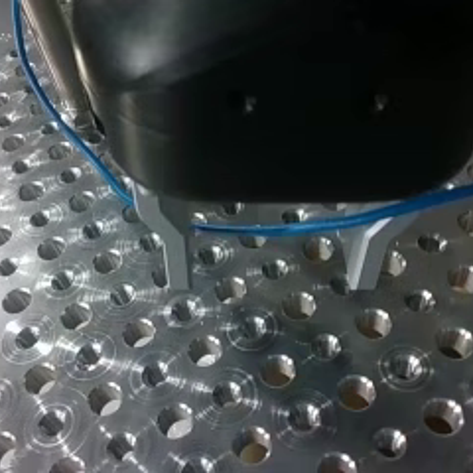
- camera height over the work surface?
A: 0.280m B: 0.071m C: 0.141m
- C
